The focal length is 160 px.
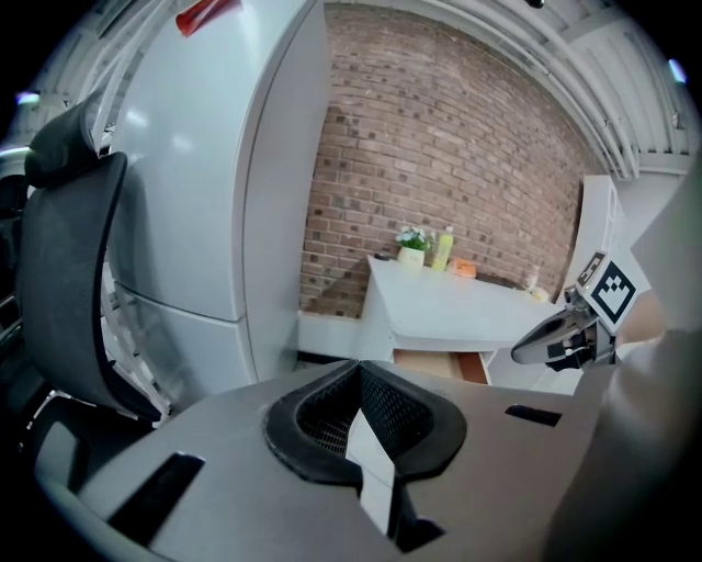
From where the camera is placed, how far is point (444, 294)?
45.7 centimetres

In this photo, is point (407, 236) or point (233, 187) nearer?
point (233, 187)

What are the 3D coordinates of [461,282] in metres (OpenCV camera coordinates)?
(0.467, 0.014, 0.650)

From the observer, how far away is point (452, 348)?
0.333 metres

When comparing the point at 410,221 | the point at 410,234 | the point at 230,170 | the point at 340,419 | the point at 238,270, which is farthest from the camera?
the point at 410,221

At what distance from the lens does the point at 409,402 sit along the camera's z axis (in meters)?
0.063

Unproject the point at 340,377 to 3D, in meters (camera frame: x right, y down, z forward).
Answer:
(-0.007, 0.055, 0.086)

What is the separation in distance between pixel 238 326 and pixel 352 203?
69.1cm

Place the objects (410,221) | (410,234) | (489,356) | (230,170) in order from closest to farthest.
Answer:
(230,170) → (489,356) → (410,234) → (410,221)

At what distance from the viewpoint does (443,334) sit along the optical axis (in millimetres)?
258

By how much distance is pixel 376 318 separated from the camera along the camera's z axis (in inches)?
19.04

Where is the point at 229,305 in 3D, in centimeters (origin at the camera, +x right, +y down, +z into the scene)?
(-21.1, 4.5, 24.3)

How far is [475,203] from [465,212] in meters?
0.084

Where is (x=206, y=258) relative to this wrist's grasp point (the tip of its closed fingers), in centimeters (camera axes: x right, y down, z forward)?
(-24.2, -8.7, 10.3)

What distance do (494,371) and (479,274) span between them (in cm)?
59.2

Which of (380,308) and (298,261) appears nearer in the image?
(380,308)

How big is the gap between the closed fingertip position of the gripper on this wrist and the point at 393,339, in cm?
23.6

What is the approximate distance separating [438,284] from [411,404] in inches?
21.70

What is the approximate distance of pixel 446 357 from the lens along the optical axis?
18.58 inches

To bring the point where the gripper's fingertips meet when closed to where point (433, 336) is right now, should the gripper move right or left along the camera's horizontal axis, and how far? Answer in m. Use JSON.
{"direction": "right", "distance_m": 0.124}

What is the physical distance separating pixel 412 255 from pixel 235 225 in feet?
2.253

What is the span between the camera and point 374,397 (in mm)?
86

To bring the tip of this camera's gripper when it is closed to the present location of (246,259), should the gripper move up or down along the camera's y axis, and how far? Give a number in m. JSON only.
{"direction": "up", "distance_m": 0.091}

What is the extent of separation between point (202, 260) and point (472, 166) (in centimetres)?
113.7

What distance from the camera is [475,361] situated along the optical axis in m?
0.396

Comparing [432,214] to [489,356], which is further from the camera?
[432,214]

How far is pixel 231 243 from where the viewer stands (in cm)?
21.4
